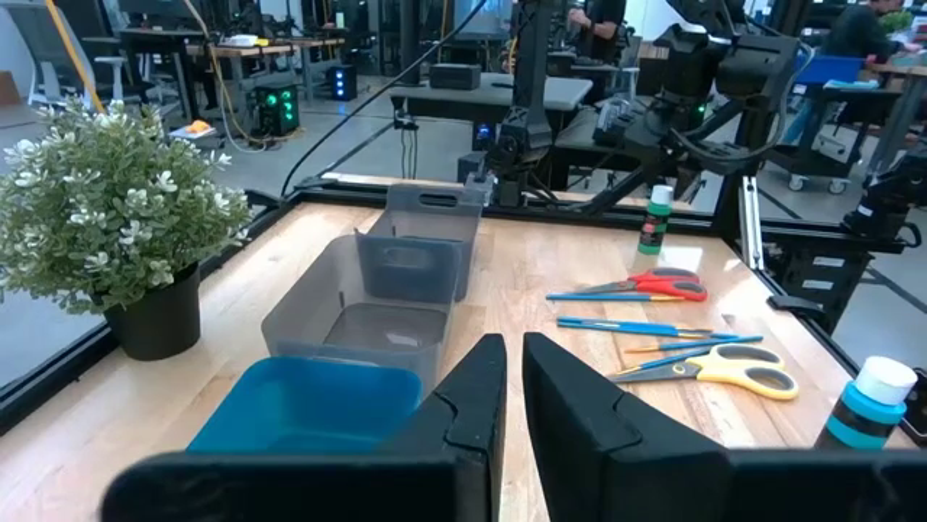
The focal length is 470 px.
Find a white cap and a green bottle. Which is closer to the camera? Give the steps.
White cap: at (887, 379), depth ≈ 31.0 cm
Green bottle: at (661, 195), depth ≈ 63.9 cm
Depths: 31.0 < 63.9
Answer: white cap
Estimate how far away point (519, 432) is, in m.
0.378
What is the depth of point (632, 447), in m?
0.057
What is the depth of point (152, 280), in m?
0.350
